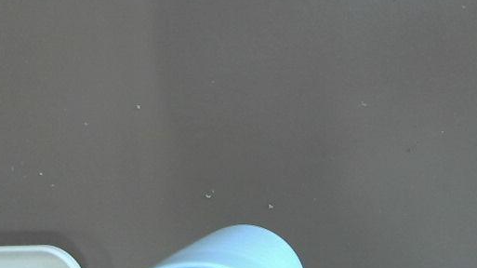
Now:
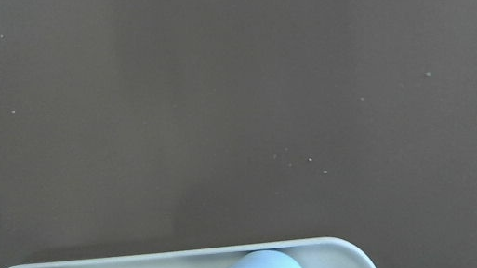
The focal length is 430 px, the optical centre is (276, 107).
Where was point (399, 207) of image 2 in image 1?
[110, 219]
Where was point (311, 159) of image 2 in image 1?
[41, 173]
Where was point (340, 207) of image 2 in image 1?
[63, 217]
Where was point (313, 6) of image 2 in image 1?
[50, 38]
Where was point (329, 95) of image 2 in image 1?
[59, 118]
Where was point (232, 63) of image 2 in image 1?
out of view
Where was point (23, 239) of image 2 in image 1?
out of view
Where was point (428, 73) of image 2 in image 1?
[138, 106]
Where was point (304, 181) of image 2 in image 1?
[35, 192]
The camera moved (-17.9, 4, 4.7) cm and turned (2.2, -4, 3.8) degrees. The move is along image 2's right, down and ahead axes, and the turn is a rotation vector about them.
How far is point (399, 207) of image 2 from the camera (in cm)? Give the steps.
Match in image 1: (110, 219)
Lens distortion: small
Without the rotation = (110, 219) rotated by (-2.2, 4, -3.8) degrees = (150, 244)
Parallax in x = 150 - 399 = -249 px
Pixels from centre = 150 - 276 = -126 px
Depth = (focal length * move right - pixels from centre * move ahead) / parallax = (430 * (-17.9) - (-126) * 4.7) / (-249) = (-7697 - (-592.2)) / (-249) = -7104.8 / (-249) = 28.5 cm
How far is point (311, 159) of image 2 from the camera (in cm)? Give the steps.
Match in image 1: (41, 173)
Lens distortion: small
Without the rotation = (41, 173) rotated by (-2.2, 4, -3.8) degrees = (82, 202)
Parallax in x = 82 - 311 = -229 px
Pixels from centre = 82 - 276 = -194 px
Depth = (focal length * move right - pixels from centre * move ahead) / parallax = (430 * (-17.9) - (-194) * 4.7) / (-229) = (-7697 - (-911.8)) / (-229) = -6785.2 / (-229) = 29.6 cm
